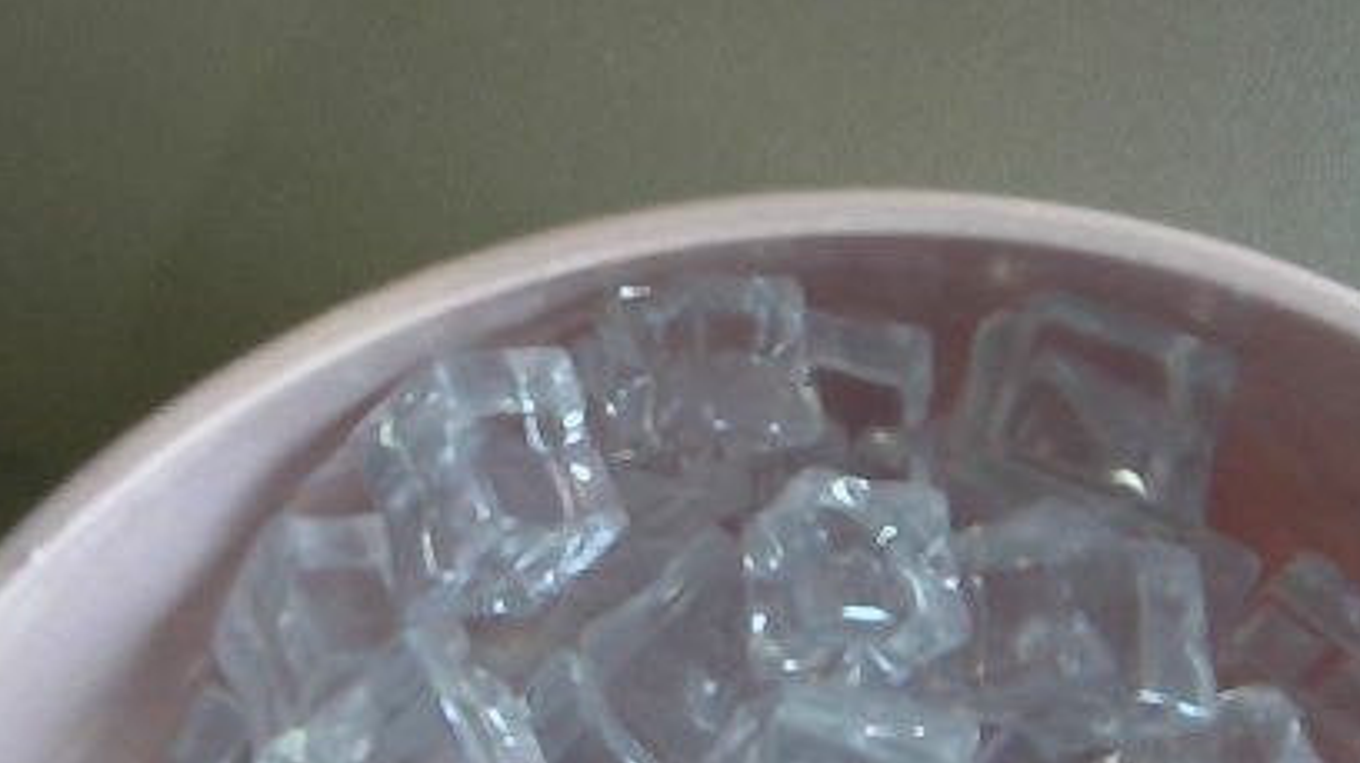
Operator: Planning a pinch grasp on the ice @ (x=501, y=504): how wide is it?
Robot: 24 millimeters
